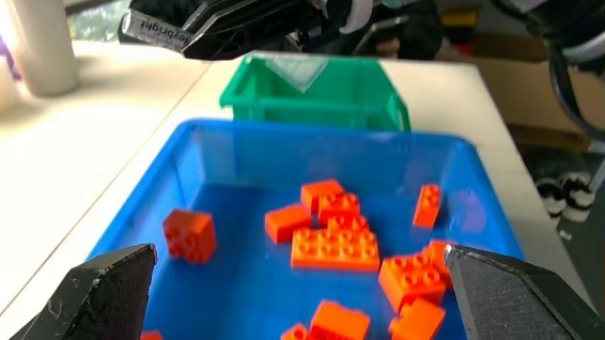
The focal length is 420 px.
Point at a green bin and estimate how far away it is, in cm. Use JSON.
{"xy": [352, 95], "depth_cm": 45.2}
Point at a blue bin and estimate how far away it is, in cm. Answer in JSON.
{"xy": [221, 312], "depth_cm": 26.2}
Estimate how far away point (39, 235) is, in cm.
33.2
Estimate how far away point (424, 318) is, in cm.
24.2
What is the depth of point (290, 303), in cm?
26.8
